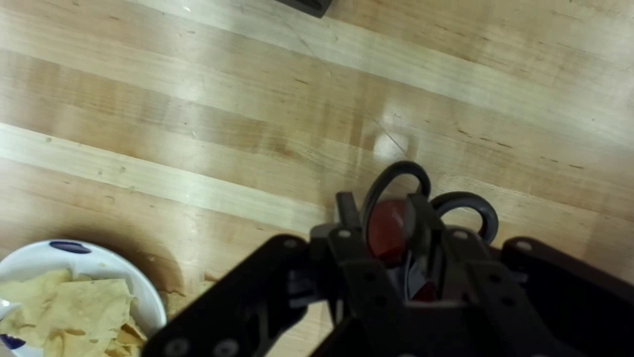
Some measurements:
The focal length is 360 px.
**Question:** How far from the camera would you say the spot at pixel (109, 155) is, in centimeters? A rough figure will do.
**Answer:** 27

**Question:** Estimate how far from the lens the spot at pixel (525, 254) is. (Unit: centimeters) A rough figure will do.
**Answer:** 11

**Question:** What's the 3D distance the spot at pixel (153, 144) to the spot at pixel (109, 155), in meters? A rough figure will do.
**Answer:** 0.03

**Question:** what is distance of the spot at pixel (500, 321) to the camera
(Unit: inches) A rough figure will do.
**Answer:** 3

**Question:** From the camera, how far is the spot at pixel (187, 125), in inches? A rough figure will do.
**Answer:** 10

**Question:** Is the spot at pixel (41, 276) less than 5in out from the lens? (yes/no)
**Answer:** no

